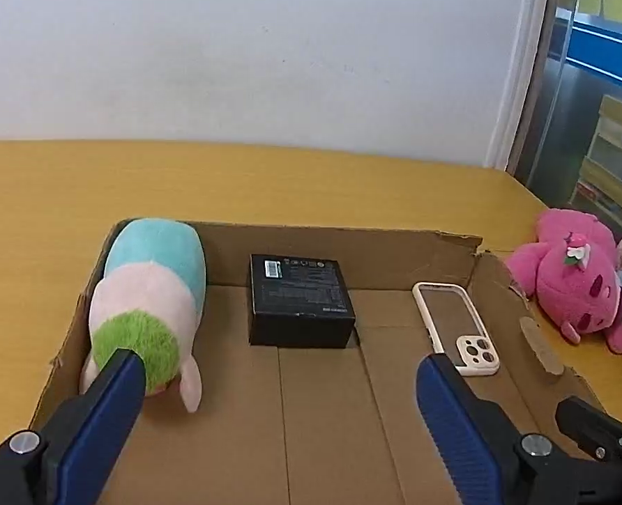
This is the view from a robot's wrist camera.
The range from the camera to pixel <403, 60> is 888 millimeters.
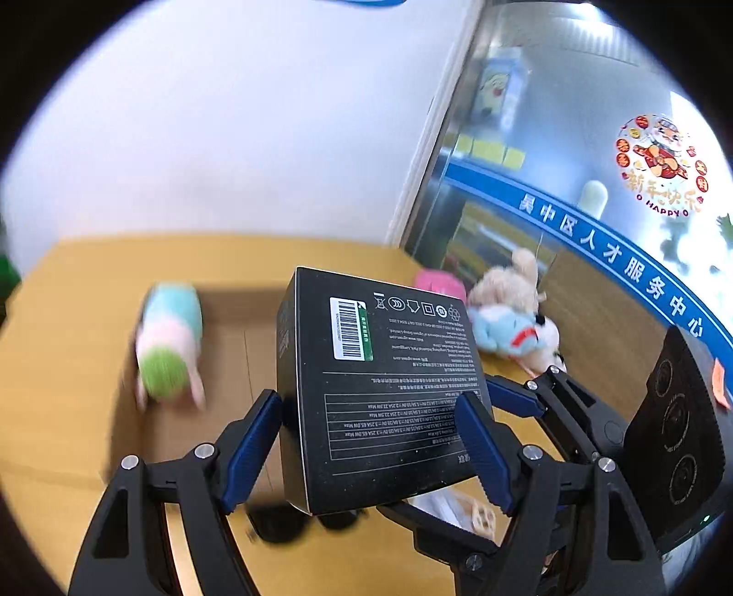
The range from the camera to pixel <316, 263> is 836 millimeters.
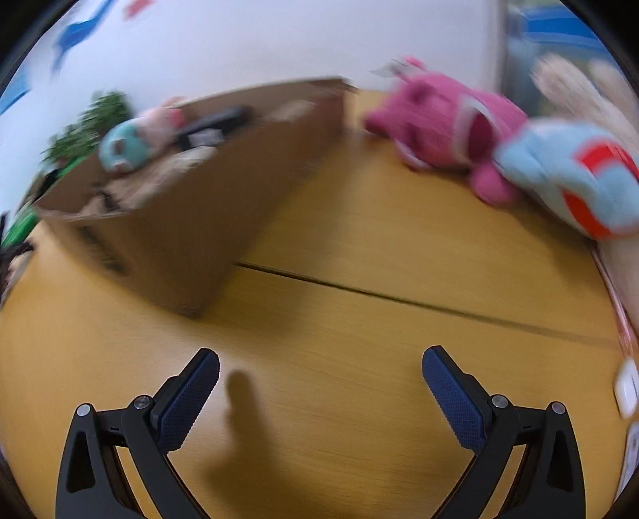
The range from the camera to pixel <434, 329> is 135 millimeters.
